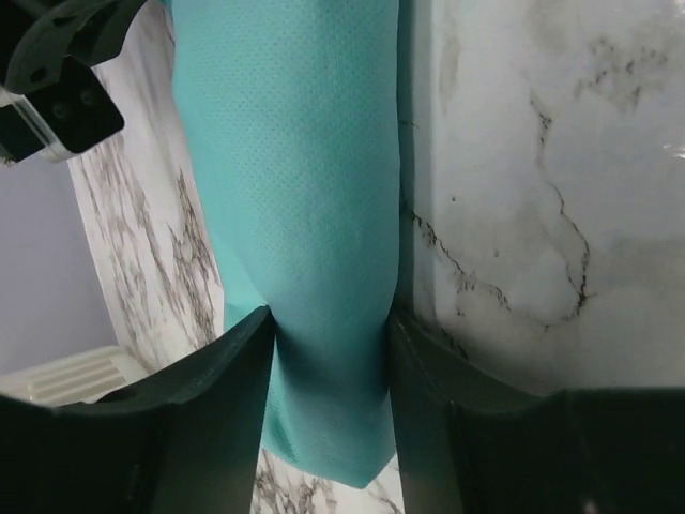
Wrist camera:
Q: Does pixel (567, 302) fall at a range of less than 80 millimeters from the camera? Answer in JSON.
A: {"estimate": false}
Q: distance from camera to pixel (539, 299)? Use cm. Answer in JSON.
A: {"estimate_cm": 11.2}
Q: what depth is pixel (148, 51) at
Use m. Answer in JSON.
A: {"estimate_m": 0.245}
